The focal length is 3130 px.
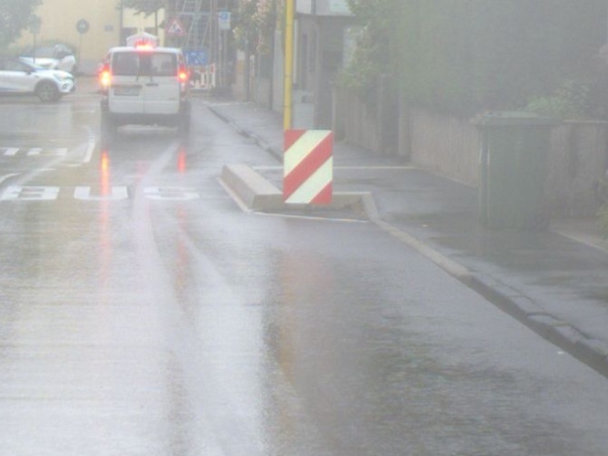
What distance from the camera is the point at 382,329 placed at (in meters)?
31.8

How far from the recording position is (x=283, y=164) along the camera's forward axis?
31.8 meters

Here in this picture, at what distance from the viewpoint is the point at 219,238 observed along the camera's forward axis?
31852 millimetres

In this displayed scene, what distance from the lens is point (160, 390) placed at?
31.8 m

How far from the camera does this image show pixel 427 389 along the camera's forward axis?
31.8 meters

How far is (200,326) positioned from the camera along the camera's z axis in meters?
31.9

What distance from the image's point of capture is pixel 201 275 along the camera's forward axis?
31964 mm

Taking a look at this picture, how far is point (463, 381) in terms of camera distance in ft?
104

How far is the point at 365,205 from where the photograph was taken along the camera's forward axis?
31950 mm
